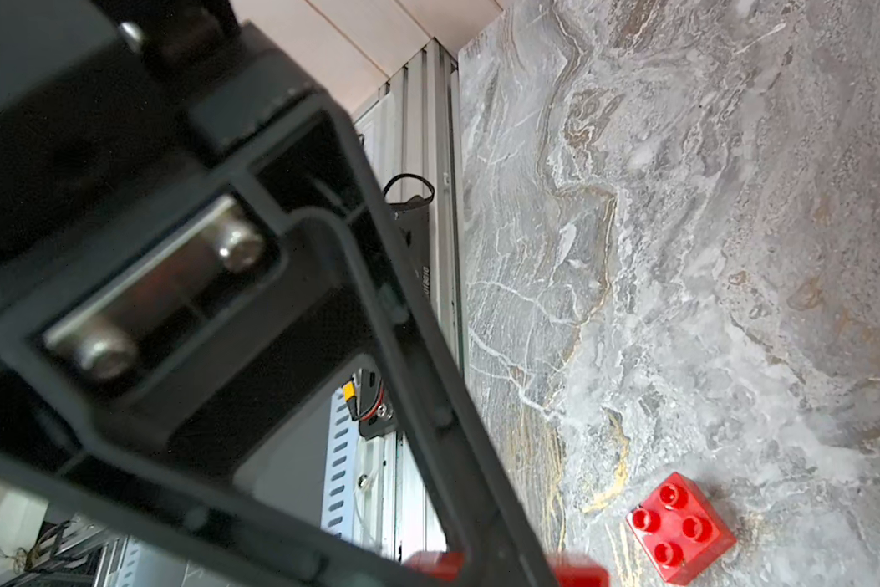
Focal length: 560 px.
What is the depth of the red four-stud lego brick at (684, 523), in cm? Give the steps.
Actual size: about 3.3 cm
Edges: (649, 555), (709, 503)
Size in pixels = sqrt((709 - 649)^2 + (555 - 503)^2) = 79 px
Depth = focal length * actual size / size in pixels = 560 * 3.3 / 79 = 23.4 cm
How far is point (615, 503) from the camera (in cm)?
28.1
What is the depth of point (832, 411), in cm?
23.4
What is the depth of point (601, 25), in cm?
42.8
